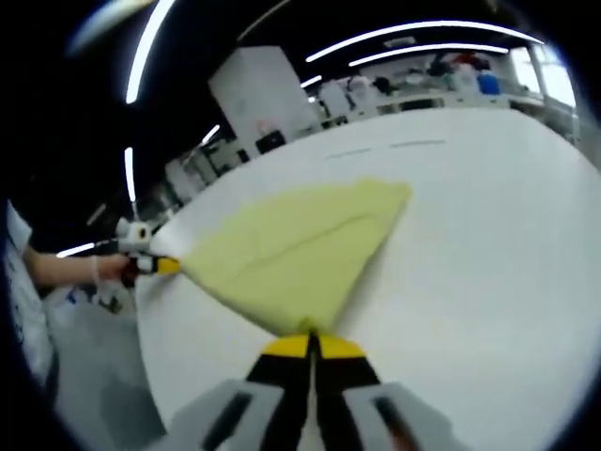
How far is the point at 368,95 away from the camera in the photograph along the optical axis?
1787 millimetres

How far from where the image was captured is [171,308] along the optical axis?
0.24 metres

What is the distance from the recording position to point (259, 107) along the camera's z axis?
241.3cm

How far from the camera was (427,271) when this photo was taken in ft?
0.41

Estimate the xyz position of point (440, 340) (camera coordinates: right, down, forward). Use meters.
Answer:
(0.075, 0.056, 0.084)

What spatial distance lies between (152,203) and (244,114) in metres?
3.98

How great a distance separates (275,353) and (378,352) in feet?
0.20

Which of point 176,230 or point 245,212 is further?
point 176,230

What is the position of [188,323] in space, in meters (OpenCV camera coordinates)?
(-0.149, 0.100, 0.193)

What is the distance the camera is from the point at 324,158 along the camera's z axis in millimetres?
493

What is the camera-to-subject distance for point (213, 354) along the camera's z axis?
0.470 ft

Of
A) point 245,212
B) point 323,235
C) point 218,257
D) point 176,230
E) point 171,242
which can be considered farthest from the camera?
point 176,230

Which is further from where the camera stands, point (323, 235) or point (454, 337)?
point (323, 235)

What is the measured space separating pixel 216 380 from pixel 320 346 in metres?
0.10

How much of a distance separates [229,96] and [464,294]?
3686mm

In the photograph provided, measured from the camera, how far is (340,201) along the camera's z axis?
24.9 centimetres

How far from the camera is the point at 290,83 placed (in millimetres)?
2514

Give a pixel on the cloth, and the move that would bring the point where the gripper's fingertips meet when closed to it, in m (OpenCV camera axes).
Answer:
(296, 254), offset (-0.024, -0.044, 0.057)
